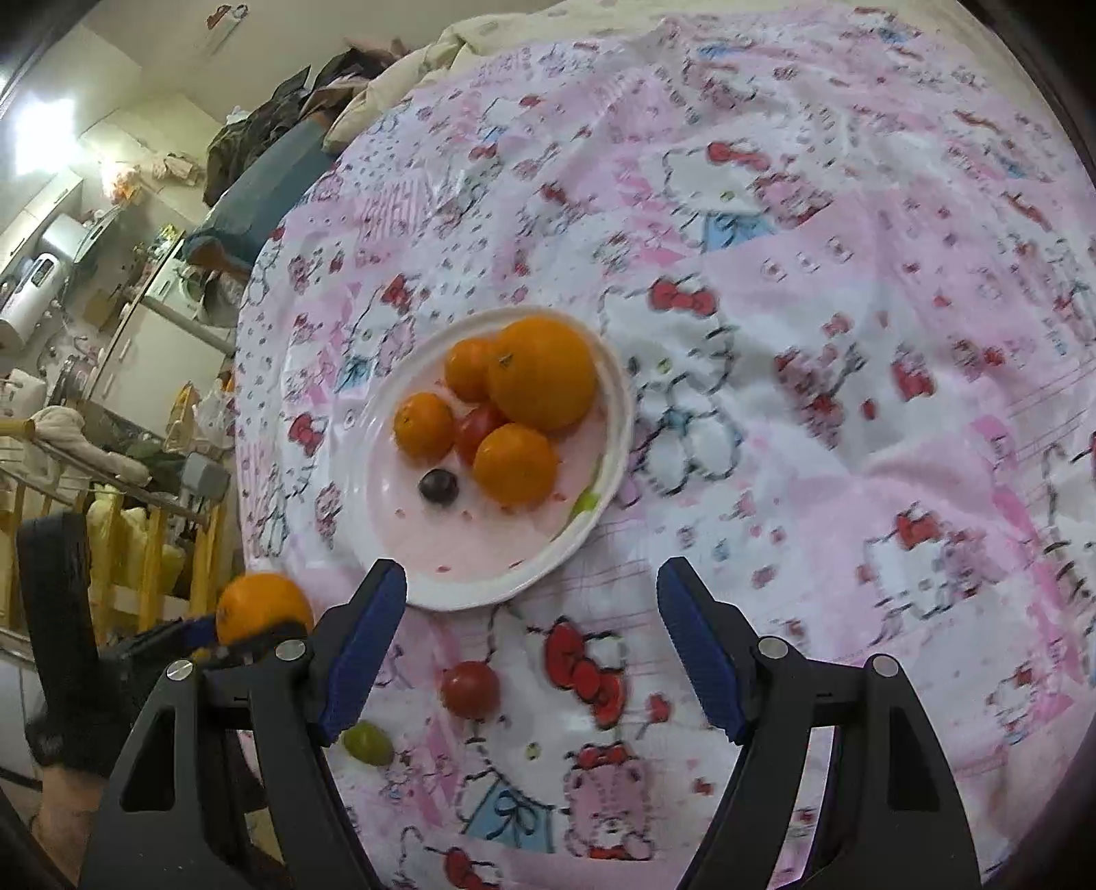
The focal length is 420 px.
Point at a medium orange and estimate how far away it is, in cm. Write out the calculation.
Pixel: (542, 378)
Endpoints: (525, 424), (561, 321)
Span in pixels = sqrt((561 - 525)**2 + (424 - 321)**2) = 109 px
Physical span ~ 5.9 cm
Distance = focal length * physical span / span in pixels = 420 * 5.9 / 109 = 22.7 cm
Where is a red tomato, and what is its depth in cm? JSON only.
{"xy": [470, 687], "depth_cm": 19.3}
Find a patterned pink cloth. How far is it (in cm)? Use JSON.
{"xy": [831, 255], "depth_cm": 17.6}
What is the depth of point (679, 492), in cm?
18.9
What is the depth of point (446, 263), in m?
0.340
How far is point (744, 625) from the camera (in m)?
0.079
